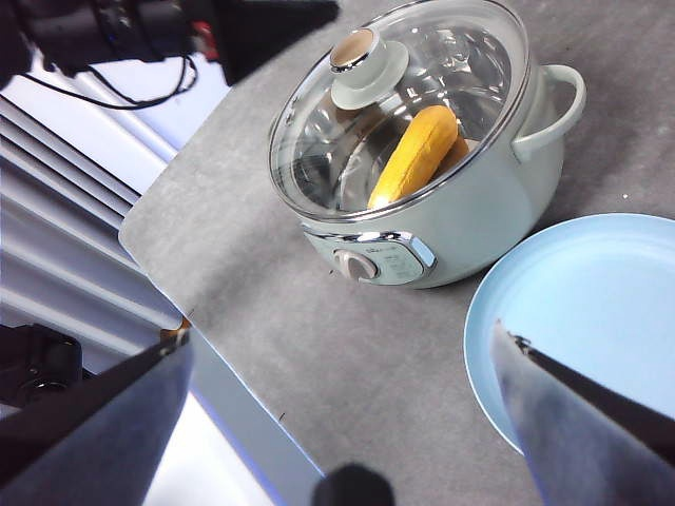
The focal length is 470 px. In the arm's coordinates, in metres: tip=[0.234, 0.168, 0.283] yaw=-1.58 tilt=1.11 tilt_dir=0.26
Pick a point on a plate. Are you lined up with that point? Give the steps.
Plate: at (591, 306)
Going straight down, the gripper lands: below the image
Error right in the image ≈ 0.081 m
Error up in the image ≈ 0.132 m
Image right, in the arm's axes = (cos(yaw), sin(yaw)) = (cos(-1.58), sin(-1.58)) = (-0.009, -1.000)
Image up, in the arm's axes = (-sin(yaw), cos(yaw)) = (1.000, -0.009)
Move = error right · image right + error up · image up = 0.081 · (-0.009, -1.000) + 0.132 · (1.000, -0.009) = (0.131, -0.082) m
New position = tip + move = (0.234, 0.168) + (0.131, -0.082) = (0.365, 0.086) m
Distance to move = √(0.131² + (-0.082)²) = 0.155 m
Lined up (within 0.02 m)? 0.155 ≥ 0.02, so no
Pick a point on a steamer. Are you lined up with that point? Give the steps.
Steamer: at (464, 221)
Going straight down, the gripper lands: below the image
Error right in the image ≈ 0.013 m
Error up in the image ≈ 0.180 m
Image right, in the arm's axes = (cos(yaw), sin(yaw)) = (cos(-1.58), sin(-1.58)) = (-0.009, -1.000)
Image up, in the arm's axes = (-sin(yaw), cos(yaw)) = (1.000, -0.009)
Move = error right · image right + error up · image up = 0.013 · (-0.009, -1.000) + 0.180 · (1.000, -0.009) = (0.180, -0.015) m
New position = tip + move = (0.234, 0.168) + (0.180, -0.015) = (0.414, 0.153) m
Distance to move = √(0.180² + (-0.015)²) = 0.181 m
Lined up (within 0.02 m)? 0.181 ≥ 0.02, so no
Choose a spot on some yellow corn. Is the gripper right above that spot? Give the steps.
Yellow corn: at (413, 157)
Going straight down, the gripper lands: below the image
Error right in the image ≈ -0.019 m
Error up in the image ≈ 0.269 m
Image right, in the arm's axes = (cos(yaw), sin(yaw)) = (cos(-1.58), sin(-1.58)) = (-0.009, -1.000)
Image up, in the arm's axes = (-sin(yaw), cos(yaw)) = (1.000, -0.009)
Move = error right · image right + error up · image up = -0.019 · (-0.009, -1.000) + 0.269 · (1.000, -0.009) = (0.269, 0.017) m
New position = tip + move = (0.234, 0.168) + (0.269, 0.017) = (0.503, 0.185) m
Distance to move = √(0.269² + 0.017²) = 0.270 m
Lined up (within 0.02 m)? 0.270 ≥ 0.02, so no
